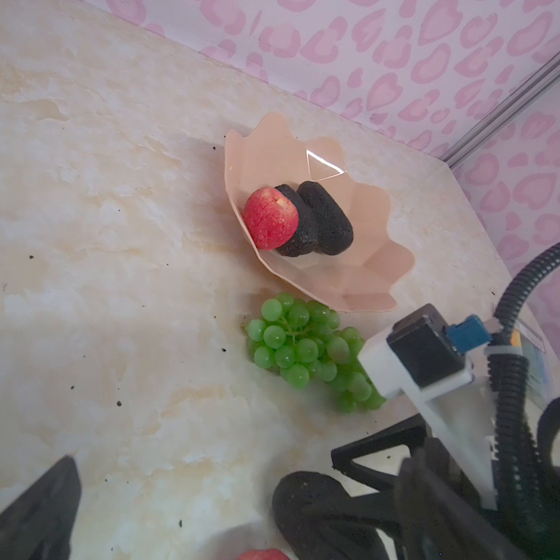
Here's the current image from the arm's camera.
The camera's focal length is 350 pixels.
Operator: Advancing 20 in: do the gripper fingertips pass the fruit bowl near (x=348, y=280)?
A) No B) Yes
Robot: B)
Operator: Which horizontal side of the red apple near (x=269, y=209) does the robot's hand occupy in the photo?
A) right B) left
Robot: B)
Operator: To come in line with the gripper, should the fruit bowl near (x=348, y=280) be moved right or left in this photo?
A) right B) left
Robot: B)
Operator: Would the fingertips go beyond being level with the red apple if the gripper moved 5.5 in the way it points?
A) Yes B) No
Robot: B)
